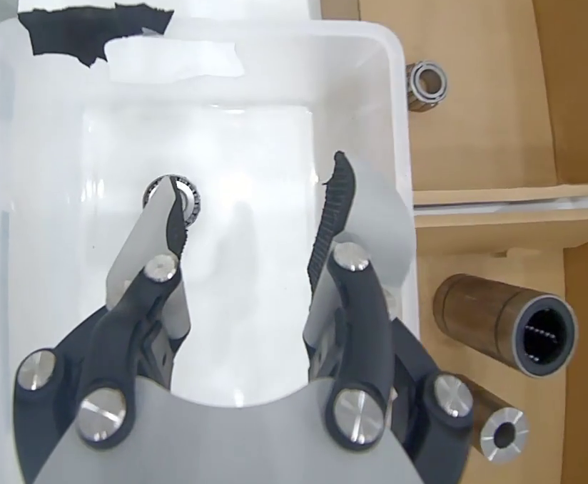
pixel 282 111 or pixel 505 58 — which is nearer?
pixel 282 111

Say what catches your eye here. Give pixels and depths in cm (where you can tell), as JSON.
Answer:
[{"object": "clear tub", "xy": [185, 26]}, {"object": "dark tube", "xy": [502, 327], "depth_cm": 22.2}, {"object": "small silver sleeve", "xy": [502, 430], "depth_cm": 24.9}]

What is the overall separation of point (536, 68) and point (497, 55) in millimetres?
39

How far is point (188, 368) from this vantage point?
0.806 feet

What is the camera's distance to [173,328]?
0.290 ft

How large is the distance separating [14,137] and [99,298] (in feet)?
0.409

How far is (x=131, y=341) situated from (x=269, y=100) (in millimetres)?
205

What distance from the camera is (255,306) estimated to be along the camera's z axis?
25.3 centimetres

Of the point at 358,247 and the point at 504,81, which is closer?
the point at 358,247

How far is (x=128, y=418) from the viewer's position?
2.32 inches

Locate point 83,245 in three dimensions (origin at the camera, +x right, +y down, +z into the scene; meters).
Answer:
(-0.143, 0.004, 0.218)

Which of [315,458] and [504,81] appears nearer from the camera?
[315,458]

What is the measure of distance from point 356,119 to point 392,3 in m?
0.136

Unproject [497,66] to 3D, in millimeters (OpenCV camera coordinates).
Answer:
(170, -143, 277)

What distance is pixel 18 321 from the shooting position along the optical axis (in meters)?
0.138

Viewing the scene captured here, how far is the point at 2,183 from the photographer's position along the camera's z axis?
0.126 m

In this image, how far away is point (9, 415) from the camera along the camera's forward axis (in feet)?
0.441

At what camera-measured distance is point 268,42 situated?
153 mm
